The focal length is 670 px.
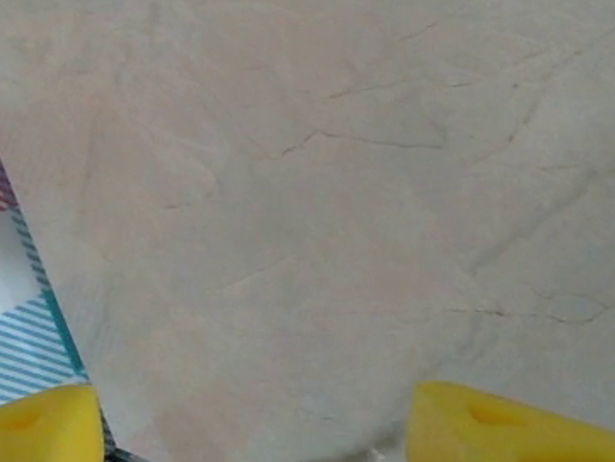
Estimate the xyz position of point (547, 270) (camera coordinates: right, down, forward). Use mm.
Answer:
(83, 13, 244)

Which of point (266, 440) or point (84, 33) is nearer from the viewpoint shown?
point (84, 33)

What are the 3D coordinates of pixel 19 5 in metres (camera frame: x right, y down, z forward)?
(-0.194, -0.151, 0.422)

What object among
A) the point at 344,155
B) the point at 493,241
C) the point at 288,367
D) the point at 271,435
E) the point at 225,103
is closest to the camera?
the point at 493,241

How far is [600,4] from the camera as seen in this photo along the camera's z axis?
19.5 cm

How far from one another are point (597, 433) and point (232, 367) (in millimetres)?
350

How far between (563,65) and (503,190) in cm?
4.9

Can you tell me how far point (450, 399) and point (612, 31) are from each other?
152 mm

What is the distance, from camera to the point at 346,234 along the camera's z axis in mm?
302

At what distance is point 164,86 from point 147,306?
17.3cm

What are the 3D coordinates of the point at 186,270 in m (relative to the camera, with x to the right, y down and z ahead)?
(-0.074, 0.024, 0.407)

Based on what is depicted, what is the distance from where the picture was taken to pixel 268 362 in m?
0.386

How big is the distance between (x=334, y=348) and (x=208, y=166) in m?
0.113

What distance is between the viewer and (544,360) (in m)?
0.260

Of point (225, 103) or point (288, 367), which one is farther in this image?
point (288, 367)

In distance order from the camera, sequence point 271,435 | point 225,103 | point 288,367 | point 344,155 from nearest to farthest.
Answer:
1. point 344,155
2. point 225,103
3. point 288,367
4. point 271,435

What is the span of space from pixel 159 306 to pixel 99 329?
112 mm

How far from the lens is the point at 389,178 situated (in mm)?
273

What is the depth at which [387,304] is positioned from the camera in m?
0.303

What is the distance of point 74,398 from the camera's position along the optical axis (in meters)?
0.084

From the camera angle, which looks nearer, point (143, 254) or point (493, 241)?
point (493, 241)

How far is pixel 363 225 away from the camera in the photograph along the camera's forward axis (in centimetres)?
29.3

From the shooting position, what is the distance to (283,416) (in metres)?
0.396
